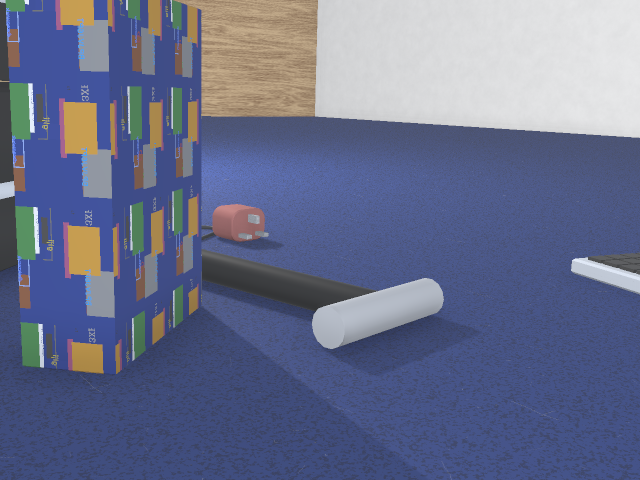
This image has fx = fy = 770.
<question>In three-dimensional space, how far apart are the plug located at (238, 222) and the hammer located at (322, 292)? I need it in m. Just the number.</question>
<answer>0.282</answer>
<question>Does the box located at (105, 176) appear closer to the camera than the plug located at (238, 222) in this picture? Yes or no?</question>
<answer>Yes</answer>
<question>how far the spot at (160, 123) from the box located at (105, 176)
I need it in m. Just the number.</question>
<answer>0.073</answer>
